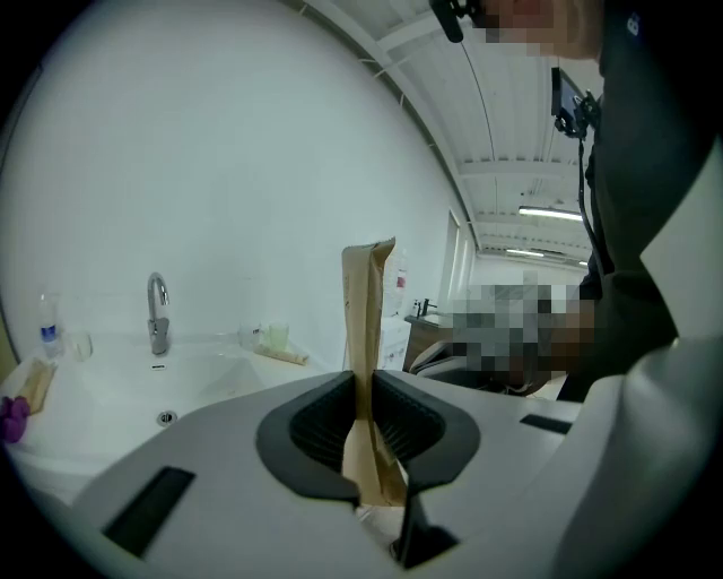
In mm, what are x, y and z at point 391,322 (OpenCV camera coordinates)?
(171, 200, 977)

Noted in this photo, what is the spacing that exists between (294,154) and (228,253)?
1.717 ft

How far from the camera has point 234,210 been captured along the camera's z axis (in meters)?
0.501

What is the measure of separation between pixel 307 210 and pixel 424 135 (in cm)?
192.8

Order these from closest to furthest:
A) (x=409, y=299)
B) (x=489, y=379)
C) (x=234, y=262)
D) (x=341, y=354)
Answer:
1. (x=489, y=379)
2. (x=234, y=262)
3. (x=341, y=354)
4. (x=409, y=299)

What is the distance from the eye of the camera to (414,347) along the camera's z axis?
1.593 meters

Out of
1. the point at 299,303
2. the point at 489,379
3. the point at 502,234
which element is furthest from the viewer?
the point at 502,234

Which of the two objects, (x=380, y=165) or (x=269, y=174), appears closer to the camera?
(x=269, y=174)

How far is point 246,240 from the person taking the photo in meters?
0.562

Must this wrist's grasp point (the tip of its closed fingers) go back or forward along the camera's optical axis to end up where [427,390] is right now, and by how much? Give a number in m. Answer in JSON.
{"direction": "back", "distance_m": 0.035}

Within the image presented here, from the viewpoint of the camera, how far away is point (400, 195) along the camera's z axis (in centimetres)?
129.3

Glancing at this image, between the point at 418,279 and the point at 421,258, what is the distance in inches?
9.23

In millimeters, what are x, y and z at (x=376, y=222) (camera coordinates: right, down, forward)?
(99, -455, 1114)

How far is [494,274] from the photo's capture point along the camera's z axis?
400.3 cm

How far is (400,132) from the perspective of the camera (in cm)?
119.3

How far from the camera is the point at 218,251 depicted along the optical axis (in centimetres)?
49.0

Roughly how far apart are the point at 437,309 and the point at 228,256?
2005 mm

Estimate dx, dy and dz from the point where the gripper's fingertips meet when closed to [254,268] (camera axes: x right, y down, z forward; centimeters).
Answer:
(-43.1, -13.3, 49.4)

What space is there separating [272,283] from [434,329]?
4.511 ft

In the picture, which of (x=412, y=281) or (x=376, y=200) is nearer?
(x=376, y=200)

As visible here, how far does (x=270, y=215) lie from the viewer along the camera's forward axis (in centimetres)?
61.3

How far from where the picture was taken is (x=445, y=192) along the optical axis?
2.173m

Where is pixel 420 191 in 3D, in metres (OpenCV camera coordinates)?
(0.605, -1.004, 1.568)

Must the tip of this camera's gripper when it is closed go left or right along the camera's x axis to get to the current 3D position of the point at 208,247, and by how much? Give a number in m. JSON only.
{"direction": "left", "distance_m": 0.535}

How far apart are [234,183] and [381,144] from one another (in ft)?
3.549

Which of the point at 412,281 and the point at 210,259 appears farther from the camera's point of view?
the point at 412,281

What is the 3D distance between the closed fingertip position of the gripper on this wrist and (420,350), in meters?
1.632
